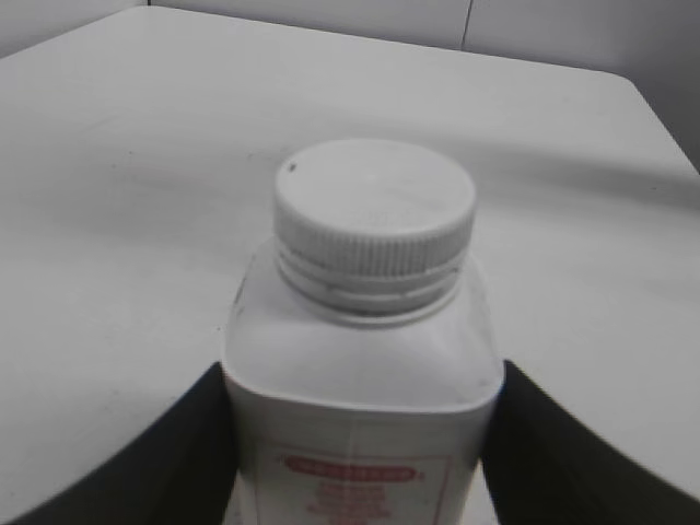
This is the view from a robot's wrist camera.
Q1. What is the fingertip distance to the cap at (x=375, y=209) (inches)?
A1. About 1.9 in.

